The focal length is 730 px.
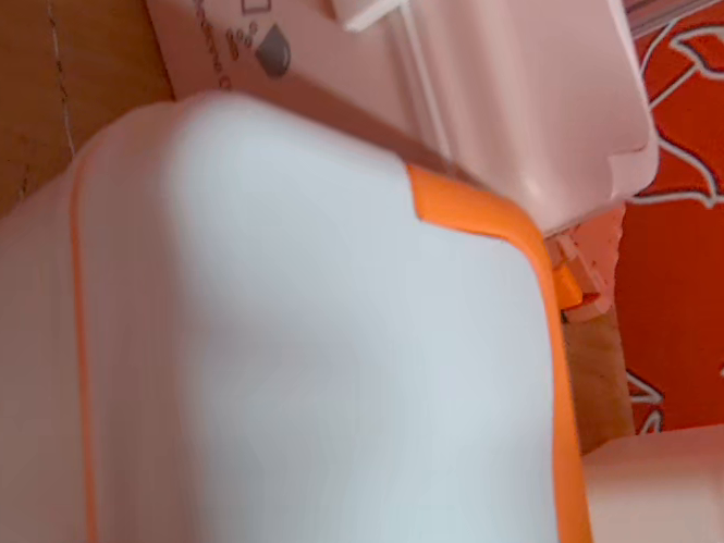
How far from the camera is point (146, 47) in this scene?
0.328 meters

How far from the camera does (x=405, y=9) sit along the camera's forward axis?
9.86 inches

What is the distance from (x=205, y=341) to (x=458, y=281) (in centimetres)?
8.0

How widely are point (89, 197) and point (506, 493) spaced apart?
0.118 meters

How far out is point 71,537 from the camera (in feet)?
0.424

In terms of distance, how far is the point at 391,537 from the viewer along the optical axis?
0.480ft

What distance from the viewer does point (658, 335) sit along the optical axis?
0.755 metres

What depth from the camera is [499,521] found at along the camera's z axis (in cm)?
17.6

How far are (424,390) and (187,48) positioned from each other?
20.9 cm

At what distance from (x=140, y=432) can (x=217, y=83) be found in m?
0.213

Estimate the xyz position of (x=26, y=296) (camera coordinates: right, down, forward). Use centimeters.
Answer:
(-7.0, 0.5, 15.0)

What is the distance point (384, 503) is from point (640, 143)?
0.767ft

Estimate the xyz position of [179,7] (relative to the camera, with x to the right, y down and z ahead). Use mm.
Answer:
(-78, -103, 315)

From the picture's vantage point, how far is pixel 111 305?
0.131 m

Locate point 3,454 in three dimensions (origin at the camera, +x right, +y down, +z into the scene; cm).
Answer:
(-7.7, 3.7, 15.1)

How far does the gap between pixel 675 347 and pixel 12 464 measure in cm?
70.9

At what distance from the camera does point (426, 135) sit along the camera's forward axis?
254 mm

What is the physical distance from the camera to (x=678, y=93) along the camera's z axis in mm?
772
